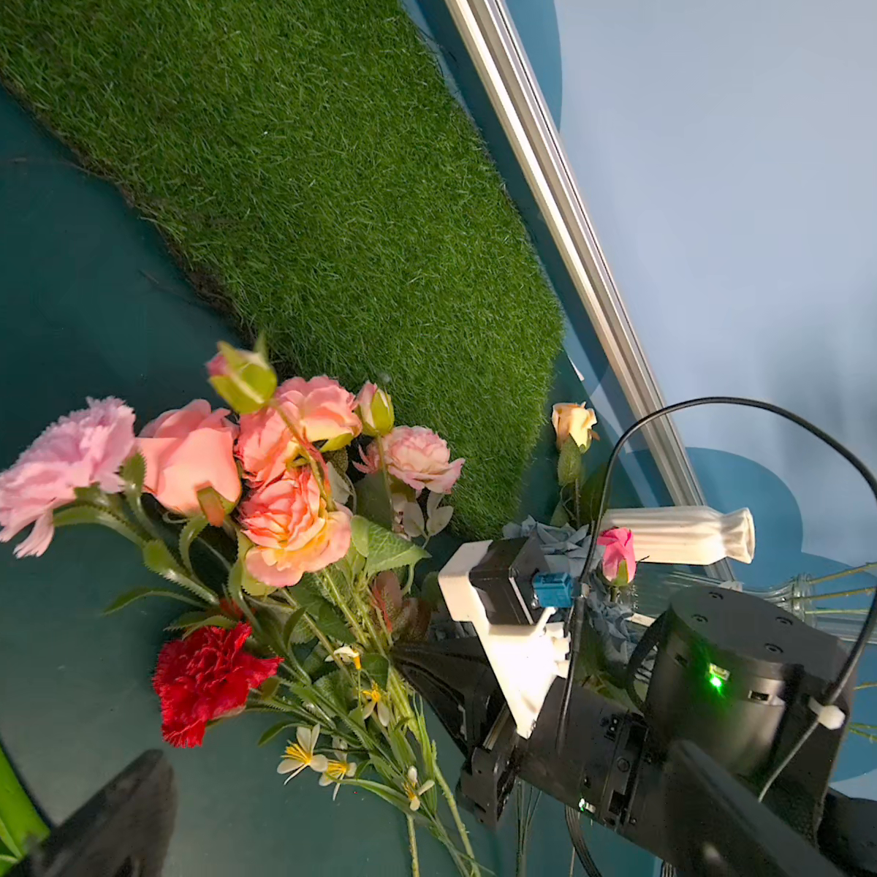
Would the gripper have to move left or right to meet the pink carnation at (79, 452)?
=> left
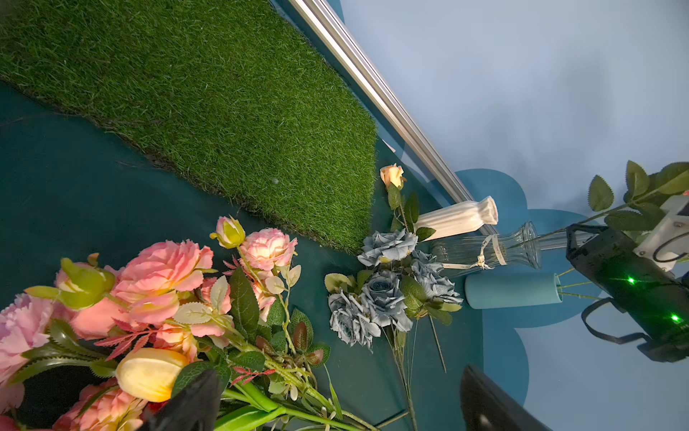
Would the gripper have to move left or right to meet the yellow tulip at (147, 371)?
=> left
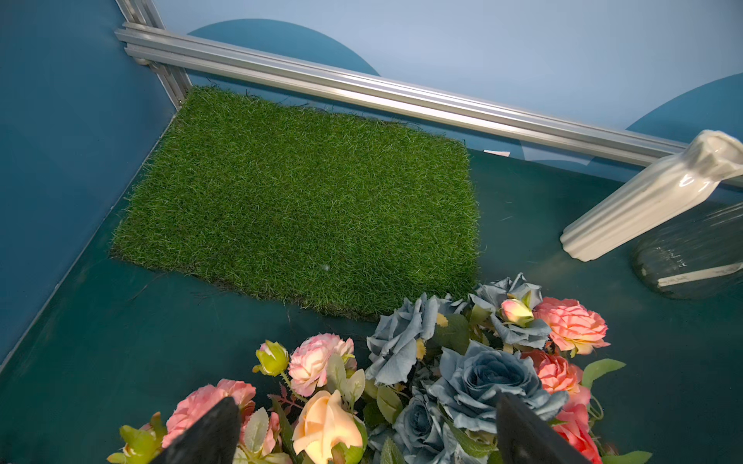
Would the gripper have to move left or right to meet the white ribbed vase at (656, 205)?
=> right
